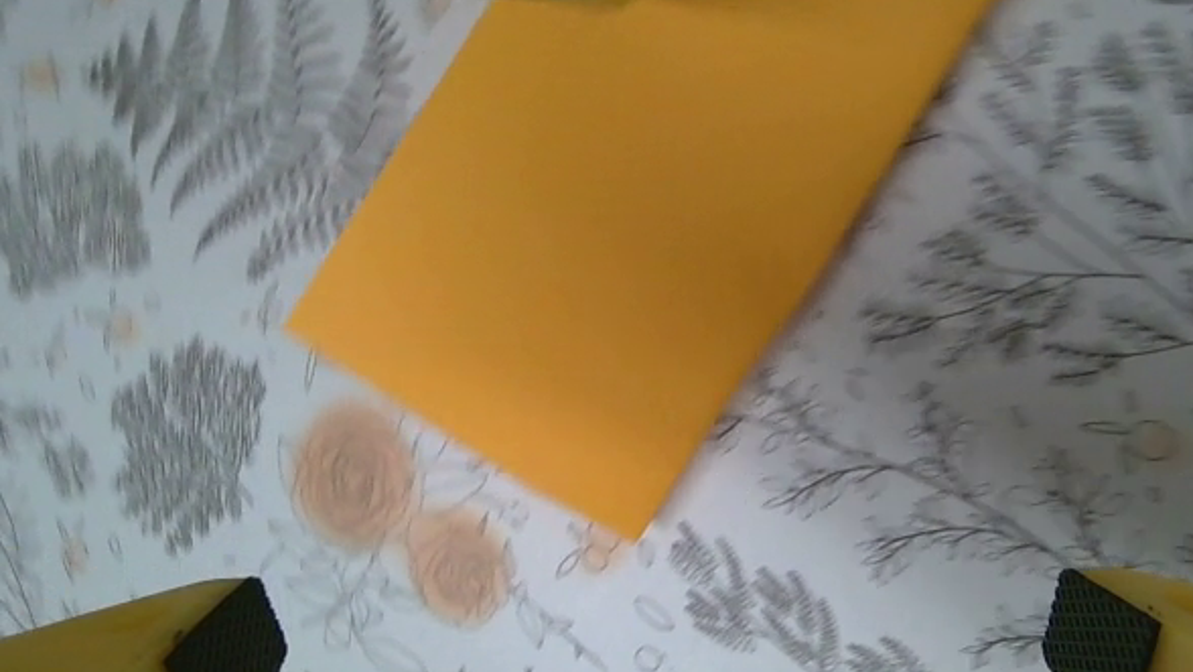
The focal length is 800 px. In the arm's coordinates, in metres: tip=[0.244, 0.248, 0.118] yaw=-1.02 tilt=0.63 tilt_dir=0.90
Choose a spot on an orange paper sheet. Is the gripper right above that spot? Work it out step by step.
Orange paper sheet: pixel (619, 193)
Spot straight below the gripper: (766, 517)
Gap right in the picture ~ -0.028 m
Gap up in the picture ~ 0.076 m
Picture right, in the arm's axes = (cos(yaw), sin(yaw)) = (cos(-1.02), sin(-1.02)) = (0.523, -0.852)
Picture up, in the arm's axes = (-sin(yaw), cos(yaw)) = (0.852, 0.523)
Move = gap right * picture right + gap up * picture up = -0.028 * (0.523, -0.852) + 0.076 * (0.852, 0.523) = (0.050, 0.064) m
Goal = tip + move = (0.244, 0.248) + (0.050, 0.064) = (0.294, 0.312) m
Length of the move = sqrt(0.050**2 + 0.064**2) = 0.081 m
Lined up (within 0.02 m)? 0.081 >= 0.02, so no
